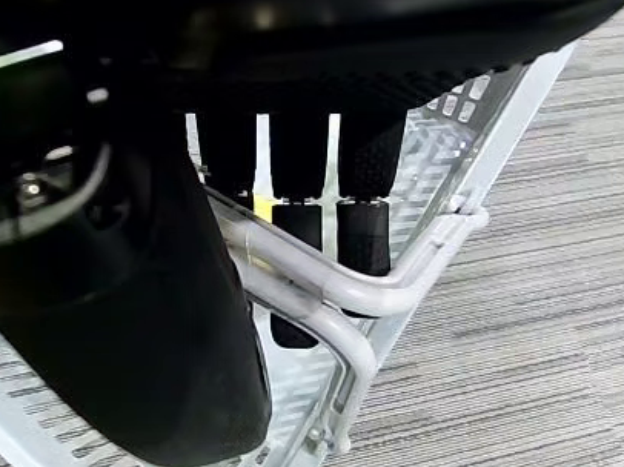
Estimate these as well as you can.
Judging by depth only, is the spot at pixel (223, 341) nearer to the viewer than the spot at pixel (326, 272)? Write 1 for yes and 0 for no.
1
How far are the spot at pixel (208, 235) and the spot at pixel (246, 410) from each other in inches?
1.6 in
Say which is nearer to the lens: the spot at pixel (208, 235) or the spot at pixel (246, 410).
The spot at pixel (208, 235)
